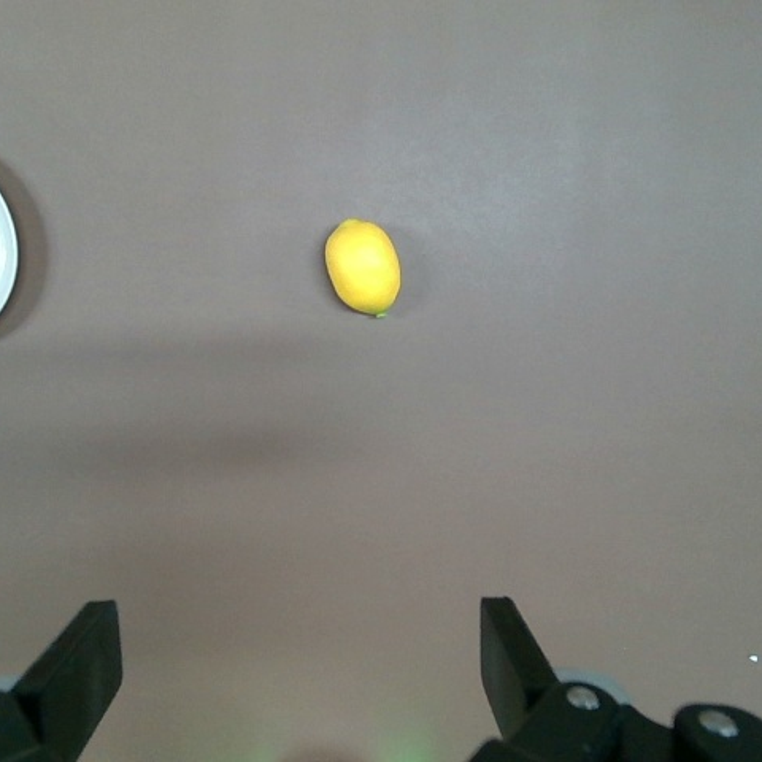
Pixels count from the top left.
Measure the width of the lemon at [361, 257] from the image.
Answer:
Approx. 6.3 cm
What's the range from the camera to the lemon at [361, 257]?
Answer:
Approx. 52.9 cm
